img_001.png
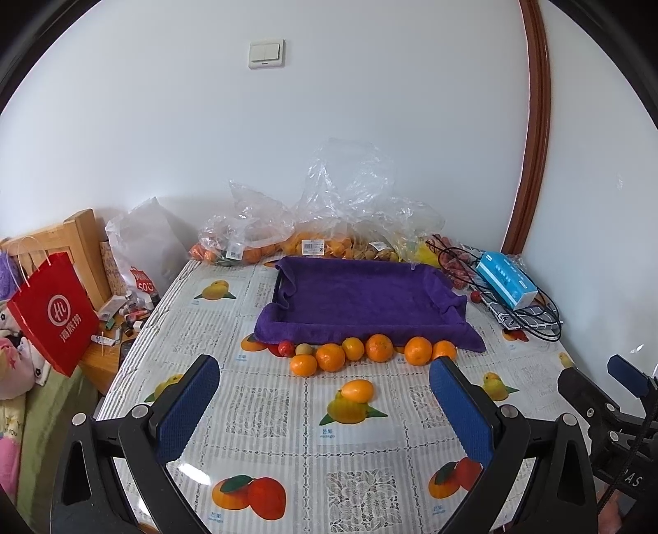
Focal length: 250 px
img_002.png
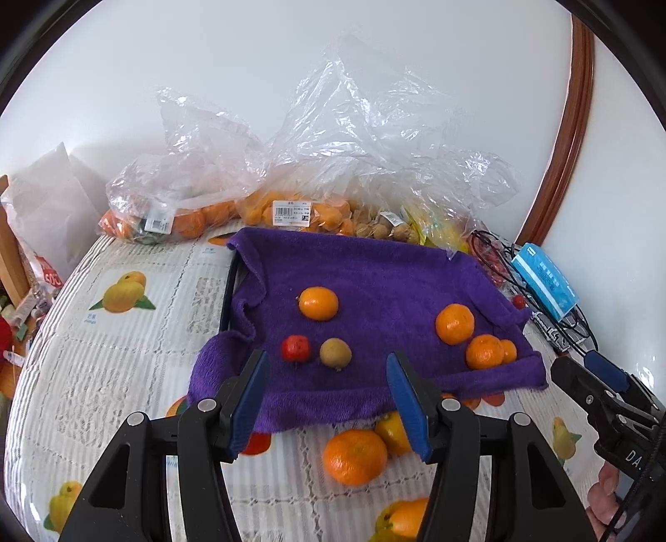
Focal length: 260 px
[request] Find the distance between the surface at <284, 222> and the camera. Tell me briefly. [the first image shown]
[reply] Close to 48.2 centimetres.
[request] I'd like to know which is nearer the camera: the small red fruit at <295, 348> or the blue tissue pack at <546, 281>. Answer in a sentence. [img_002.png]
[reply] That's the small red fruit.
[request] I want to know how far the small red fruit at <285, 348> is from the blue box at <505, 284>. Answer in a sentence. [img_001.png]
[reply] It comes to 49.4 centimetres.
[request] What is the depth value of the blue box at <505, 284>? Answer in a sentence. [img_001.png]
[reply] I'd say 47.3 centimetres.
